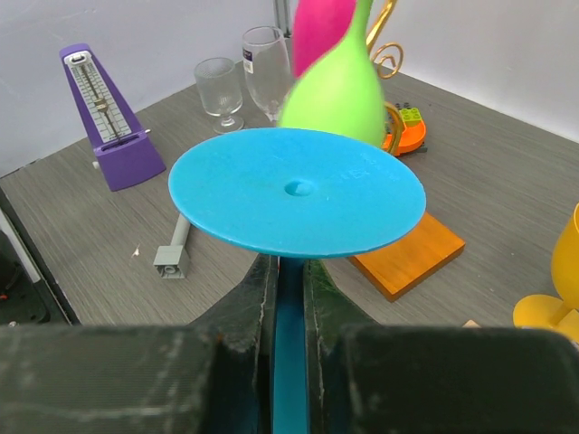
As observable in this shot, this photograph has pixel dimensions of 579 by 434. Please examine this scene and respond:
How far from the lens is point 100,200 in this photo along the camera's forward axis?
2.027ft

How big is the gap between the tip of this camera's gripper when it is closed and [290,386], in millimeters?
48

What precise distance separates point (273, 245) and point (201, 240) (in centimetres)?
46.5

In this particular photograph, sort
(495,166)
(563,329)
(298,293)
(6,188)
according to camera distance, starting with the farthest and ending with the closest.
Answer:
(6,188) → (495,166) → (563,329) → (298,293)

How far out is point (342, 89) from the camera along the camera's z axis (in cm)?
26.4

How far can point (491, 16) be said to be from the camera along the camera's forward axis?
620 mm

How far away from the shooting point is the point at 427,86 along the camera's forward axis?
0.74 meters

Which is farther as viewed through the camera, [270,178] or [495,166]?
[495,166]

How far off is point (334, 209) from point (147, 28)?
0.82m

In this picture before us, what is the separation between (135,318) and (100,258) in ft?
0.40

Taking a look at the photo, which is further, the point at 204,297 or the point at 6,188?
the point at 6,188

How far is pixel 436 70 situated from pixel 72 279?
71.7 centimetres

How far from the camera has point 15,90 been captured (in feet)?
2.27

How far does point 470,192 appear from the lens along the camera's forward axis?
0.55 metres

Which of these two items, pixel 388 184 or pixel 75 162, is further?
pixel 75 162

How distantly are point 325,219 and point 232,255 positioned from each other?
1.400 feet

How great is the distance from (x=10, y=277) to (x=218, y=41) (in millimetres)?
656

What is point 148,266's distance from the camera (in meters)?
0.52

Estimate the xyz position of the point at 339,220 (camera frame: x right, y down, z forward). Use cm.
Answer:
(1.3, 0.1, 10.3)

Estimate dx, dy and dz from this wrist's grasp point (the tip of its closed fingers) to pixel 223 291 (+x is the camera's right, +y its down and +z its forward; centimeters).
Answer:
(-8.1, 7.5, 33.4)

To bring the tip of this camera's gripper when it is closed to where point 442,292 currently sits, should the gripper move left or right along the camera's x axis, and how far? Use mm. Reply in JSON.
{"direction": "right", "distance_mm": 179}

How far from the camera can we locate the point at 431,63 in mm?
747

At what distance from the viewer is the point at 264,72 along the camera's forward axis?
0.47 m

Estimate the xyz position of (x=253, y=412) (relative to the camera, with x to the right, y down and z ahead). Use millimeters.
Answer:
(-6, 30, 60)

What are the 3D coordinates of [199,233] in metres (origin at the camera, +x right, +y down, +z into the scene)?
(-0.125, 0.023, 0.549)

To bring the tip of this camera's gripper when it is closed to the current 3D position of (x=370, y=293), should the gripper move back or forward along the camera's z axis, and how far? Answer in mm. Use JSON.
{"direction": "forward", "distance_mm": 311}

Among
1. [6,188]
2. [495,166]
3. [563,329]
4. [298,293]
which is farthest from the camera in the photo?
[6,188]
